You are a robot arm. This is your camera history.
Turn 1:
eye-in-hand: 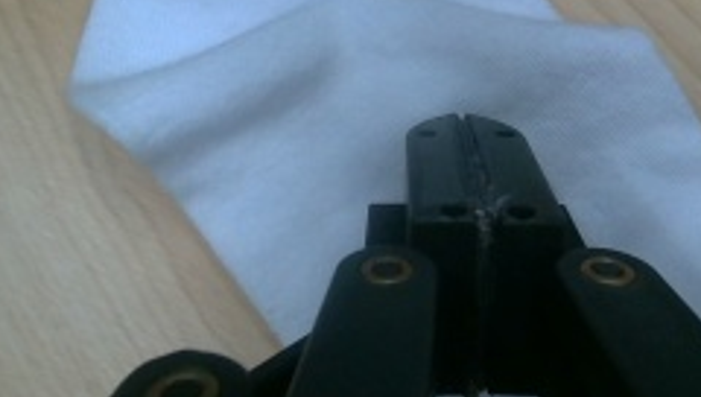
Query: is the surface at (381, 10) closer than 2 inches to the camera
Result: no
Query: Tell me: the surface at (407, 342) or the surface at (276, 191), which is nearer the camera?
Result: the surface at (407, 342)
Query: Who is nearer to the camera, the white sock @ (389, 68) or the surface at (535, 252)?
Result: the surface at (535, 252)
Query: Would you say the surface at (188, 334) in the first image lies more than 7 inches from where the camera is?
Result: no
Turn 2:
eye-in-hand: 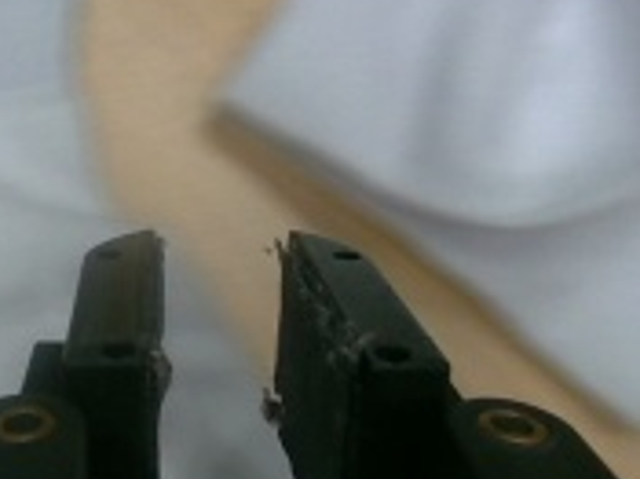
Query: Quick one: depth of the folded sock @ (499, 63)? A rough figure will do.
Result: 6 inches
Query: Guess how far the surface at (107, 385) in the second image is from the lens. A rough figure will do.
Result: 3 inches
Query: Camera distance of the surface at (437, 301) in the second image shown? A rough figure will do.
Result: 6 inches
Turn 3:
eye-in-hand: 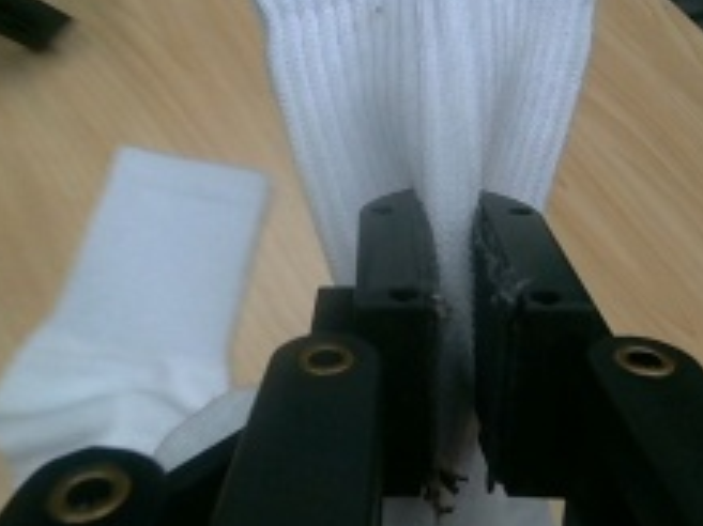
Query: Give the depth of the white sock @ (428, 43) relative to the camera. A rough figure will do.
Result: 4 inches
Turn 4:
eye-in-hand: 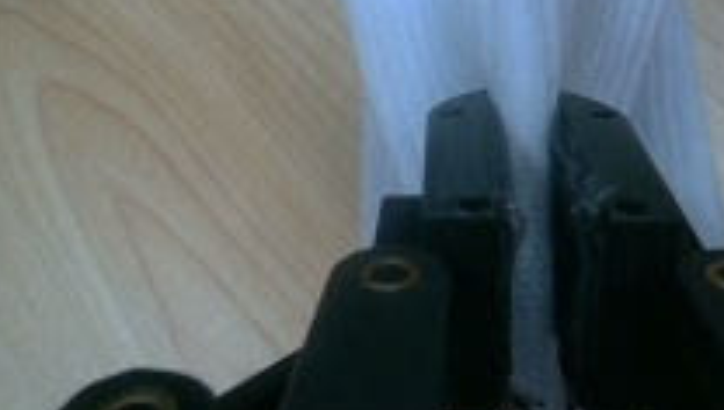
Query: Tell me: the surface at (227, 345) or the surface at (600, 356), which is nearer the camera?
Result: the surface at (600, 356)
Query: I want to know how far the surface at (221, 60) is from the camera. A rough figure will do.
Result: 7 inches
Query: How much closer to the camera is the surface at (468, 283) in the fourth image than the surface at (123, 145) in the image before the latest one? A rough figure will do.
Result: 10 inches
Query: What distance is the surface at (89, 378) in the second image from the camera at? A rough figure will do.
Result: 3 inches
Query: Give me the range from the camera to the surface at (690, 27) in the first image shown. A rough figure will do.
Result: 5 inches
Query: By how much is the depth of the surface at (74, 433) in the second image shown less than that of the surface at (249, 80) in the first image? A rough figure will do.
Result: 2 inches
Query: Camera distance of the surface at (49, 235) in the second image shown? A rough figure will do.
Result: 5 inches
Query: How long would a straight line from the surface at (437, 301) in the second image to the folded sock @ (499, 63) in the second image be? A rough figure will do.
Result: 2 inches
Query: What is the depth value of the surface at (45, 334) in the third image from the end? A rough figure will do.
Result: 5 inches
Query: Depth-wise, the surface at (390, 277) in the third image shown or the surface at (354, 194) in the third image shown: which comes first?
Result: the surface at (390, 277) in the third image shown
